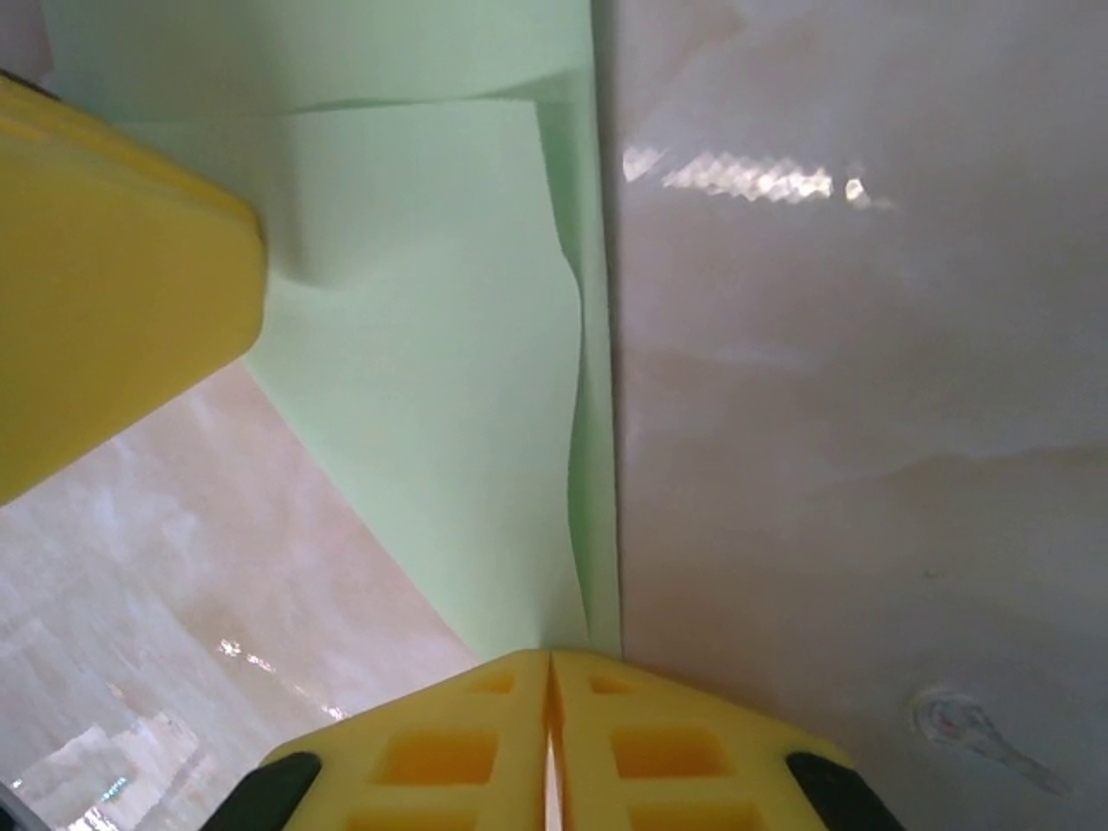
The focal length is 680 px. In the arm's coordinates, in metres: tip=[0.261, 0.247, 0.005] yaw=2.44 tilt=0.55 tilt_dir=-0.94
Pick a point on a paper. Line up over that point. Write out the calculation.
Paper: at (418, 354)
Spot straight below the gripper: (559, 680)
Gap right in the picture: about -0.018 m
Gap up in the picture: about 0.045 m
Picture right, in the arm's axes = (cos(yaw), sin(yaw)) = (cos(2.44), sin(2.44)) = (-0.764, 0.645)
Picture up, in the arm's axes = (-sin(yaw), cos(yaw)) = (-0.645, -0.764)
Move = gap right * picture right + gap up * picture up = -0.018 * (-0.764, 0.645) + 0.045 * (-0.645, -0.764) = (-0.015, -0.046) m
Target = tip + move = (0.261, 0.247) + (-0.015, -0.046) = (0.246, 0.201) m
Distance to move = sqrt((-0.015)^2 + (-0.046)^2) = 0.048 m
Lined up already (within 0.02 m)? 0.048 >= 0.02, so no
